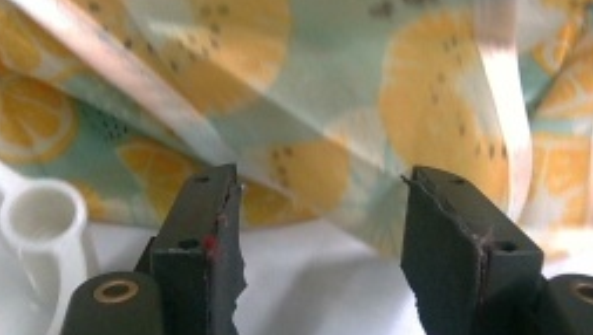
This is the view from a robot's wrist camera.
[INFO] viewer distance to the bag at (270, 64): 4.8 in
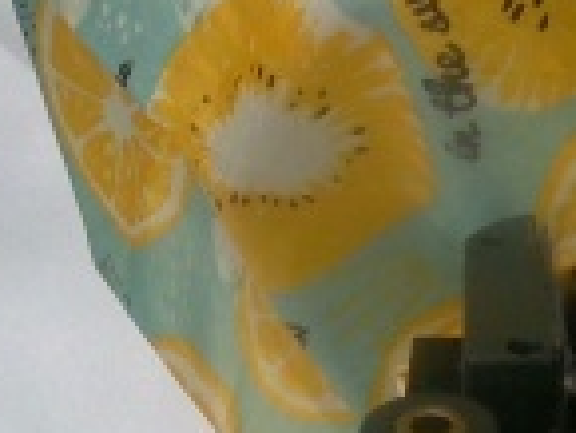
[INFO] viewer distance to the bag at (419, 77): 3.7 in
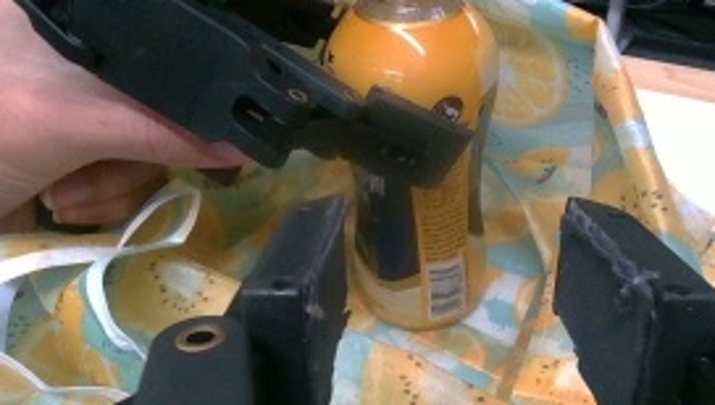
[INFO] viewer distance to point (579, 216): 3.8 in
